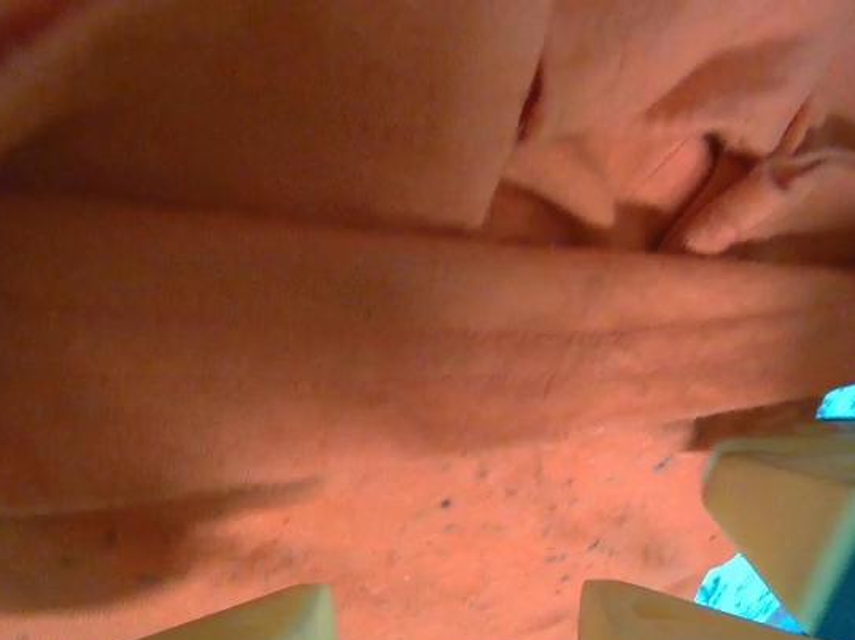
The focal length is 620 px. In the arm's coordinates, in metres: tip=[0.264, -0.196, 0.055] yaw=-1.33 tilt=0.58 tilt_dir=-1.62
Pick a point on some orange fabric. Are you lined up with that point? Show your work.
Orange fabric: at (366, 297)
Spot straight below the gripper: (367, 486)
Gap right in the picture ≈ 0.002 m
Gap up in the picture ≈ 0.040 m
Picture right, in the arm's axes = (cos(yaw), sin(yaw)) = (cos(-1.33), sin(-1.33)) = (0.238, -0.971)
Picture up, in the arm's axes = (-sin(yaw), cos(yaw)) = (0.971, 0.238)
Move = gap right · picture right + gap up · picture up = 0.002 · (0.238, -0.971) + 0.040 · (0.971, 0.238) = (0.039, 0.008) m
New position = tip + move = (0.264, -0.196) + (0.039, 0.008) = (0.303, -0.188) m
Length of the move = √(0.039² + 0.008²) = 0.040 m
Lined up (within 0.02 m)? 0.040 ≥ 0.02, so no
